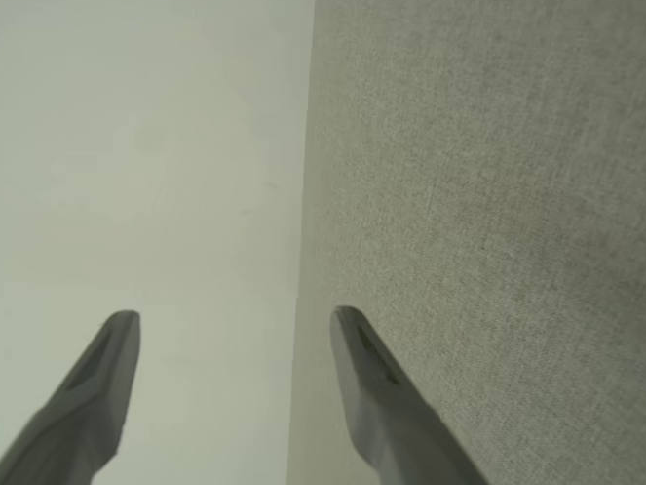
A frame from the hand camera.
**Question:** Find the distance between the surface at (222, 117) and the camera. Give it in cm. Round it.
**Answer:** 54 cm

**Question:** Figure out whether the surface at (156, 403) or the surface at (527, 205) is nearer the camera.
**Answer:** The surface at (527, 205)

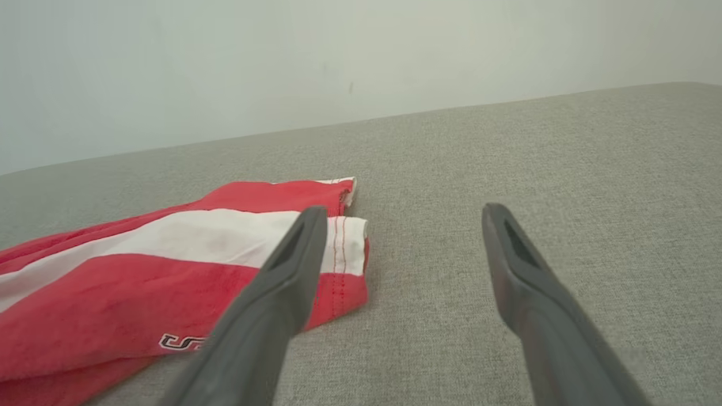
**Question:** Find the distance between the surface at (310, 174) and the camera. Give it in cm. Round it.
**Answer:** 36 cm

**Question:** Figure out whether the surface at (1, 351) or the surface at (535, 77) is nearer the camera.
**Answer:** The surface at (1, 351)

